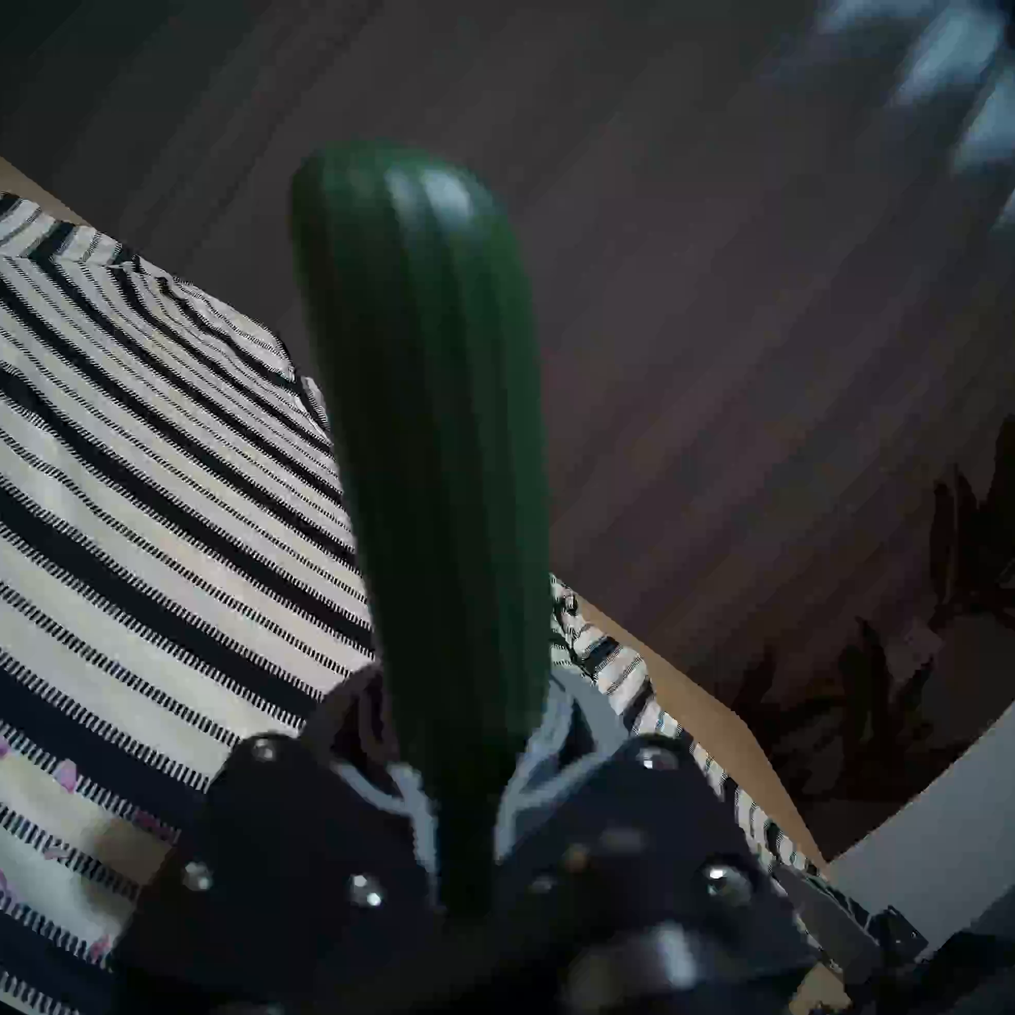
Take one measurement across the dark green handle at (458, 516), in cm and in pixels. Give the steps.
True size: about 2.7 cm
Edges: (356, 538), (545, 499)
Size in pixels = sqrt((545 - 356)^2 + (538 - 499)^2) = 193 px
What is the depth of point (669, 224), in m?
0.918
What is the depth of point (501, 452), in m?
0.065
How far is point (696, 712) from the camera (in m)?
0.488
